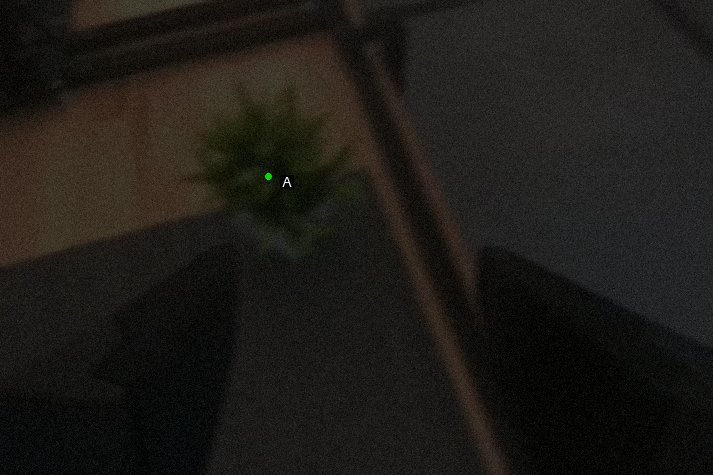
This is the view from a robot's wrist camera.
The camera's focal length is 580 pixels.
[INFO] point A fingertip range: 12.4 inches.
